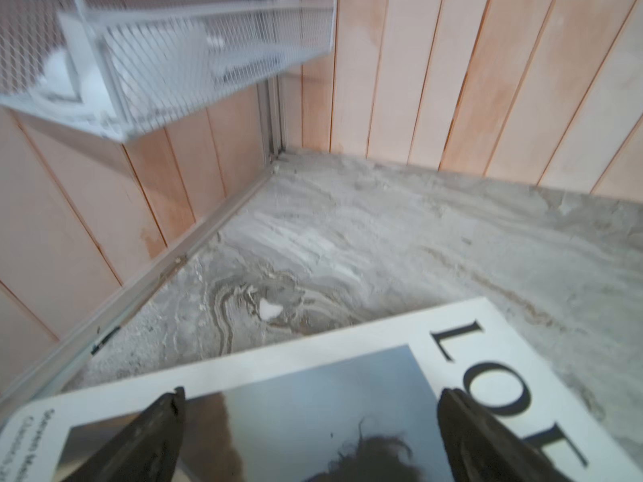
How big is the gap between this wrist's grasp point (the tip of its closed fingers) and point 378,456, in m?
0.051

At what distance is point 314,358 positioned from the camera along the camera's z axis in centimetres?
14.8

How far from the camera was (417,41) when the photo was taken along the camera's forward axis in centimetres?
35.7

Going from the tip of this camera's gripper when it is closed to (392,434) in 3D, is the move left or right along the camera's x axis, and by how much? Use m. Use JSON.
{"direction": "right", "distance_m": 0.035}

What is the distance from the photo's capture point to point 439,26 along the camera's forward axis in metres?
0.343

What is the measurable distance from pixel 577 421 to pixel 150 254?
386mm

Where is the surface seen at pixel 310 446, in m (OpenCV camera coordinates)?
(-0.005, 0.086, 0.119)

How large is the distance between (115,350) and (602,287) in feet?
1.317

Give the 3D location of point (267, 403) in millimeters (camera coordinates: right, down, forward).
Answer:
(-27, 75, 131)

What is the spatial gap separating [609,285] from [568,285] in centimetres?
3.6

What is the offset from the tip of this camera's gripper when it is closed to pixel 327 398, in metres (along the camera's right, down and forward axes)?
(0.006, 0.022, 0.038)

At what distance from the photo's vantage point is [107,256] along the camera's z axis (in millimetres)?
285

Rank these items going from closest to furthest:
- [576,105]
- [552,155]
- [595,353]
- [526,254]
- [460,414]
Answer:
1. [460,414]
2. [595,353]
3. [526,254]
4. [576,105]
5. [552,155]

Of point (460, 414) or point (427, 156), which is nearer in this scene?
point (460, 414)

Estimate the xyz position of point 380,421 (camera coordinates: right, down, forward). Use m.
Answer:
(0.027, 0.079, 0.127)

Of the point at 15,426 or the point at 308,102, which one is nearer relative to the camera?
the point at 15,426

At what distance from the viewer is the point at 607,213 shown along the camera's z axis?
32.5 cm

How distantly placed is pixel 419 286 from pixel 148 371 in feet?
0.715

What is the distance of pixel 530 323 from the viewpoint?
8.46 inches

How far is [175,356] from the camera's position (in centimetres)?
19.1

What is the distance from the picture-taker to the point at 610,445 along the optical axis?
0.120 m

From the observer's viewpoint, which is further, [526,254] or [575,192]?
[575,192]

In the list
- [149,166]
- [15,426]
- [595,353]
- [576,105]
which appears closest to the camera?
[15,426]

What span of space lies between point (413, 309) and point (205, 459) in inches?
6.62

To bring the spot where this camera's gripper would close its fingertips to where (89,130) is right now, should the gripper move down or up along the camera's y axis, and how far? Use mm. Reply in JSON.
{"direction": "up", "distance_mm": 106}

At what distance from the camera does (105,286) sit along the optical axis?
281 mm

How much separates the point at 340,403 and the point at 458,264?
18.4 centimetres
